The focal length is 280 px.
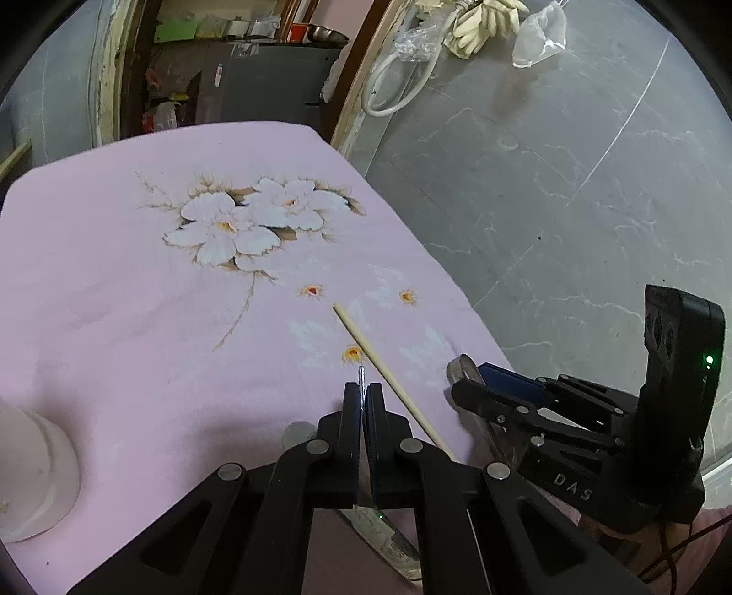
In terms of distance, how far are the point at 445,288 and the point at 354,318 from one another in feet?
0.33

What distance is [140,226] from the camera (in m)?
0.17

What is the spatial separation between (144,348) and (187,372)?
0.03m

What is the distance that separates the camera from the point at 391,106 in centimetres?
67.4

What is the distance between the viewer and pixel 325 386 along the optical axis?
15.1 cm

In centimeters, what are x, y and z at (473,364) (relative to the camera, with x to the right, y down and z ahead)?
(7.6, 3.1, 17.9)

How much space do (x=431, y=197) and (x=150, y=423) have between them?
80.7cm

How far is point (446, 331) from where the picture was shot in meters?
0.21

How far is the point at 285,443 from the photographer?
0.396 feet

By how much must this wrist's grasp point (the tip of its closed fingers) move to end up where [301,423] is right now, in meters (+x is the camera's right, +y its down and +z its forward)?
(-0.030, 0.017, 0.001)

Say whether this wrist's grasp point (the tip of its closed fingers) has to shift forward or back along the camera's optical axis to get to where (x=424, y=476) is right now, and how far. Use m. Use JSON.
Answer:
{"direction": "back", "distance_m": 0.068}

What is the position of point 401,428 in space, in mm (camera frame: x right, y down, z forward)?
(13, 36, 88)

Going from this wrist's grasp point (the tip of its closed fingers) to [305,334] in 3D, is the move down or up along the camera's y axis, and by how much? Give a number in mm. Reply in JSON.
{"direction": "up", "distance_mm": 26}

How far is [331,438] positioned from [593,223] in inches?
24.71

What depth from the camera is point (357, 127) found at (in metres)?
0.74

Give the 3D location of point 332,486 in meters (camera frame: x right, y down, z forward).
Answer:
(-0.008, 0.044, 0.065)

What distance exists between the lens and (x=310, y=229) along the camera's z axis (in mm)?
226

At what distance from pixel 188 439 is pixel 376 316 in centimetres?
13.8

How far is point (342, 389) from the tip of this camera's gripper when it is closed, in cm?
2.6

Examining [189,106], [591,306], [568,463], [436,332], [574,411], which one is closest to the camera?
[568,463]

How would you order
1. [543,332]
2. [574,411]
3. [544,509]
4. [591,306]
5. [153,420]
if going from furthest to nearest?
1. [543,332]
2. [591,306]
3. [574,411]
4. [153,420]
5. [544,509]

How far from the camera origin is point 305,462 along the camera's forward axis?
68mm

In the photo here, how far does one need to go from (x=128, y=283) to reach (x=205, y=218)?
86 millimetres

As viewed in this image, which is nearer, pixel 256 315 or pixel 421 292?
pixel 256 315

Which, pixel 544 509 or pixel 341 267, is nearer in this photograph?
pixel 544 509

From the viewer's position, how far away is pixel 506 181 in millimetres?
542

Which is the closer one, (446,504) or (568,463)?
(446,504)
